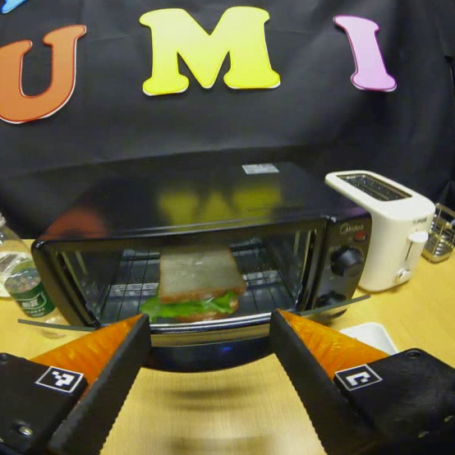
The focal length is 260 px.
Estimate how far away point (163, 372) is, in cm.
24.1
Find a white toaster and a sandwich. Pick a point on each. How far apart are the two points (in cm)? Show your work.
White toaster: pixel (399, 208), depth ~ 27.7 cm
Sandwich: pixel (202, 286), depth ~ 26.0 cm
Gap across the image ~ 26.7 cm
Depth gap = 27.7 - 26.0 = 1.7 cm
Distance = sqrt(gap across the image**2 + depth gap**2) = sqrt(26.7**2 + 1.7**2) = 26.8 cm
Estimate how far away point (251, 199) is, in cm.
25.0
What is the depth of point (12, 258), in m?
0.231
